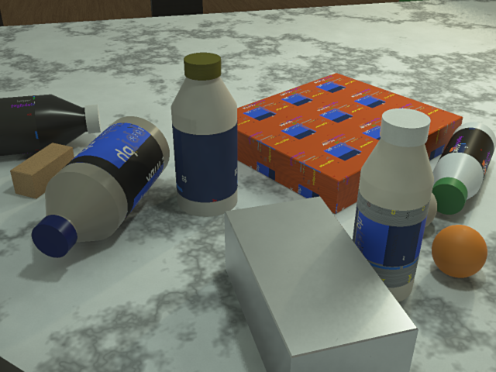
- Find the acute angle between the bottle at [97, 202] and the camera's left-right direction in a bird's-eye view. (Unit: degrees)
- 75 degrees
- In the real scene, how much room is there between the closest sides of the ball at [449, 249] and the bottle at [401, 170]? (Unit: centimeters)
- 1.7 centimetres
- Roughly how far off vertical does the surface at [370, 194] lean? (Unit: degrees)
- 0 degrees
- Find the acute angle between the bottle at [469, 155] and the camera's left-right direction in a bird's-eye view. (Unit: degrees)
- 61 degrees
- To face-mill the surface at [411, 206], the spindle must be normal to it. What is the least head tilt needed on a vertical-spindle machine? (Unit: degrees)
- 90 degrees
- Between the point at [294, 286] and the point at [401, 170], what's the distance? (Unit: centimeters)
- 10.0 centimetres
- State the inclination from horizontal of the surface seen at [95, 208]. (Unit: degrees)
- 66 degrees
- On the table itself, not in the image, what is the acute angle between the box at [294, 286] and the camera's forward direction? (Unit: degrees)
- 16 degrees
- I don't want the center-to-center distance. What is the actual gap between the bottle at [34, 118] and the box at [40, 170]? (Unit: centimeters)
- 1.1 centimetres
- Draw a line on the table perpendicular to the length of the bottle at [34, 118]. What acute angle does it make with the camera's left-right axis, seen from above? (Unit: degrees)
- 77 degrees
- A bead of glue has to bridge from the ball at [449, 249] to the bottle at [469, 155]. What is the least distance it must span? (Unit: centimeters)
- 4.7 centimetres
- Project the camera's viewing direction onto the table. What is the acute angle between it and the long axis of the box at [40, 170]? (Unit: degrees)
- 22 degrees
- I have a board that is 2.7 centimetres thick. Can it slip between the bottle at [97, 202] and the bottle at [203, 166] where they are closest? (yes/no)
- no
